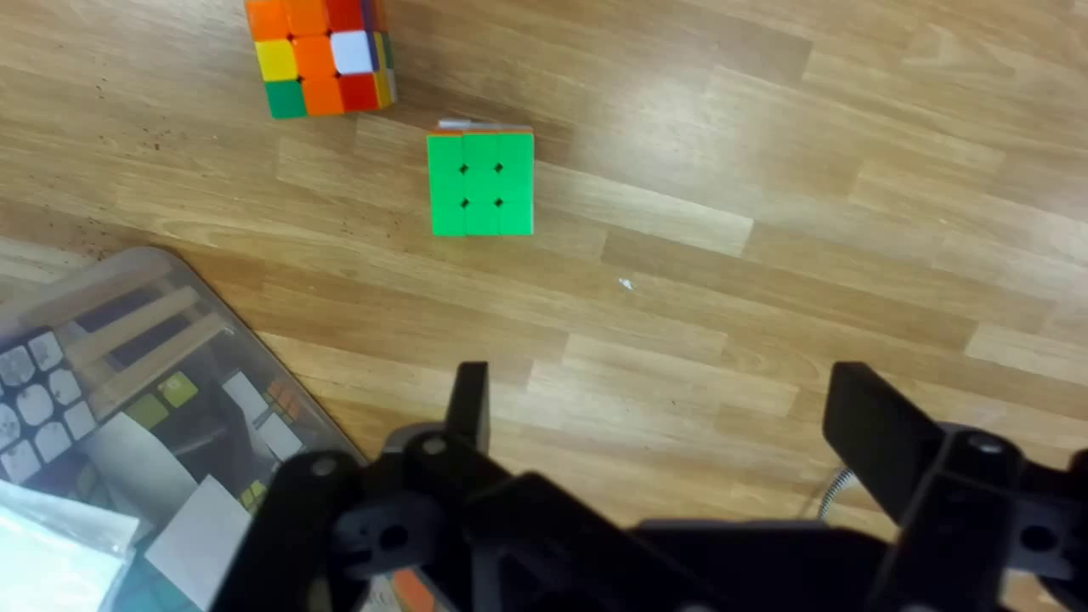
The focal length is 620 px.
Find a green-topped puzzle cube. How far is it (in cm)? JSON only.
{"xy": [478, 154], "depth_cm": 33.3}
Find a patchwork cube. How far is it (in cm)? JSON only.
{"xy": [323, 45], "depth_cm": 30.7}
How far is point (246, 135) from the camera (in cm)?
38.3
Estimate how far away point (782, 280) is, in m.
0.43
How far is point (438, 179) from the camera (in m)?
0.34
